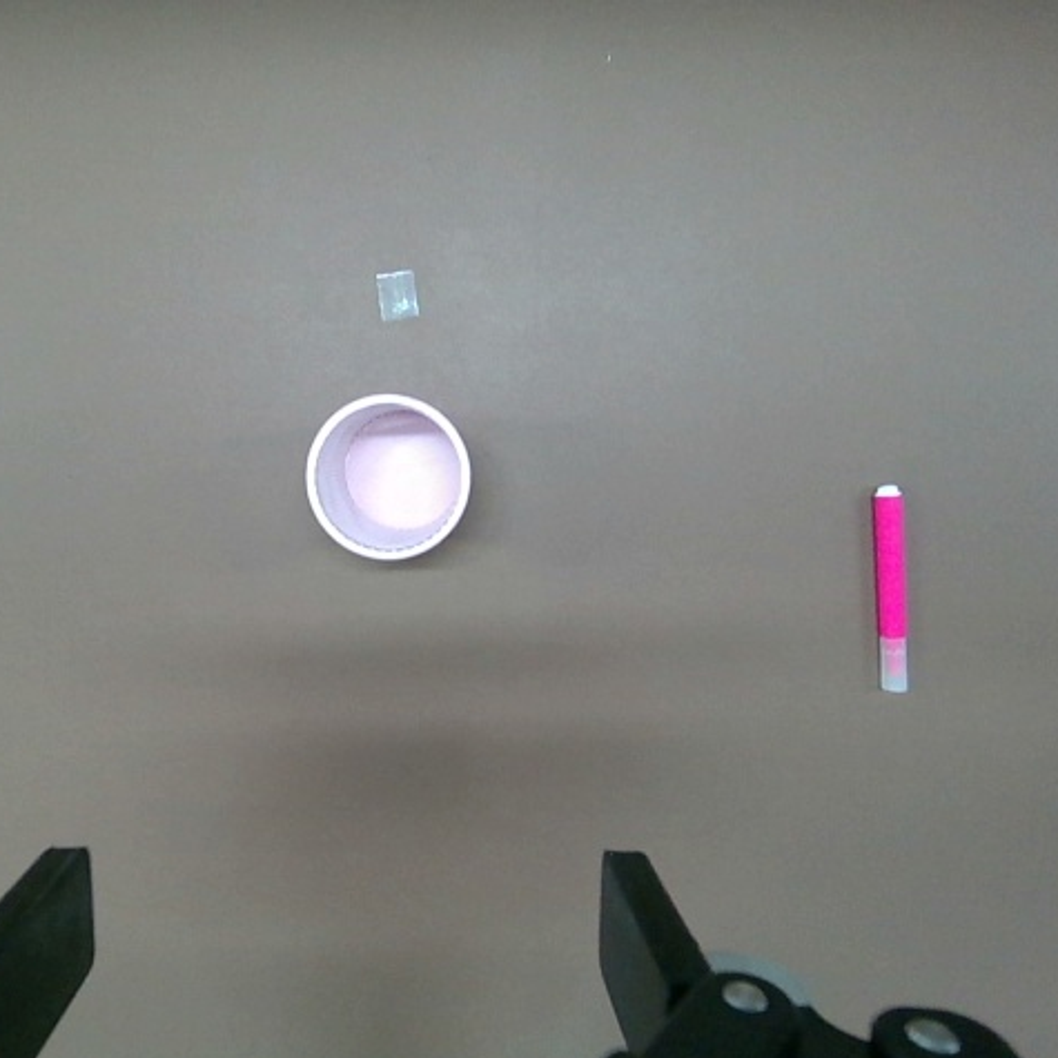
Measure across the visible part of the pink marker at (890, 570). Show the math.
Real size ≈ 13.6 cm
Edge pixels: (887, 486), (895, 691)
Size in pixels = sqrt((895 - 887)^2 + (691 - 486)^2) = 205 px
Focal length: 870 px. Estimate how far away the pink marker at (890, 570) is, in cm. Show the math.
Distance from the camera = focal length * real size / size in pixels = 870 * 13.6 / 205 = 57.7 cm
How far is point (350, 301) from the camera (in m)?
0.558
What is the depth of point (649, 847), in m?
0.589
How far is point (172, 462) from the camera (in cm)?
58.0
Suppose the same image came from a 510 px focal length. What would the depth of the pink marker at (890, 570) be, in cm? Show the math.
Distance from the camera = focal length * real size / size in pixels = 510 * 13.6 / 205 = 33.8 cm
